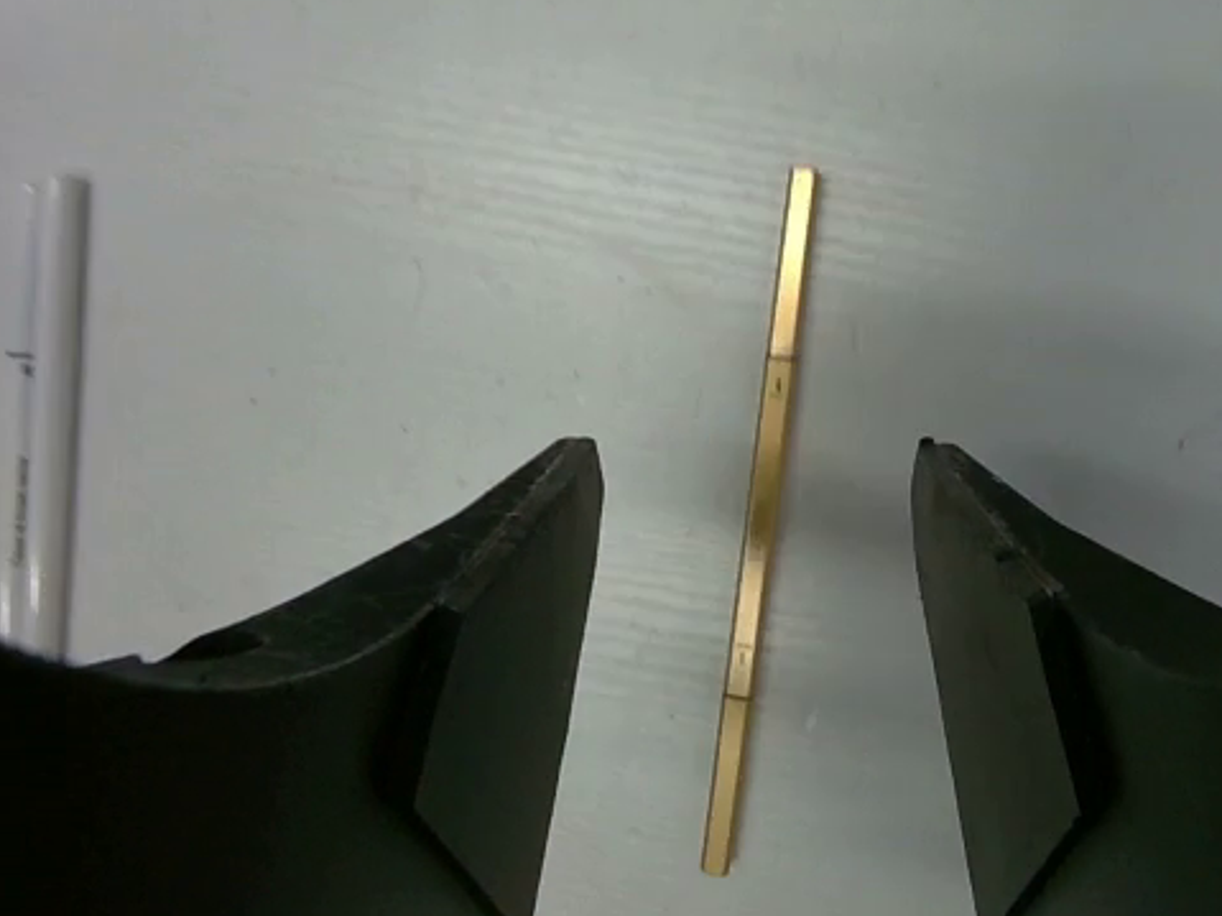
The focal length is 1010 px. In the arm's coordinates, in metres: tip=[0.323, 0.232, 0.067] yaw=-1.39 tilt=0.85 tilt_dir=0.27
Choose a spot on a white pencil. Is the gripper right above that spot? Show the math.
White pencil: pixel (54, 294)
Spot straight below the gripper: (787, 417)
Error right in the picture ~ -0.171 m
Error up in the picture ~ 0.028 m
Picture right, in the arm's axes = (cos(yaw), sin(yaw)) = (cos(-1.39), sin(-1.39)) = (0.180, -0.984)
Picture up, in the arm's axes = (-sin(yaw), cos(yaw)) = (0.984, 0.180)
Move = error right * picture right + error up * picture up = -0.171 * (0.180, -0.984) + 0.028 * (0.984, 0.180) = (-0.003, 0.173) m
Target = tip + move = (0.323, 0.232) + (-0.003, 0.173) = (0.320, 0.405) m
Length of the move = sqrt((-0.003)**2 + 0.173**2) = 0.173 m
Lined up (within 0.02 m)? 0.173 >= 0.02, so no
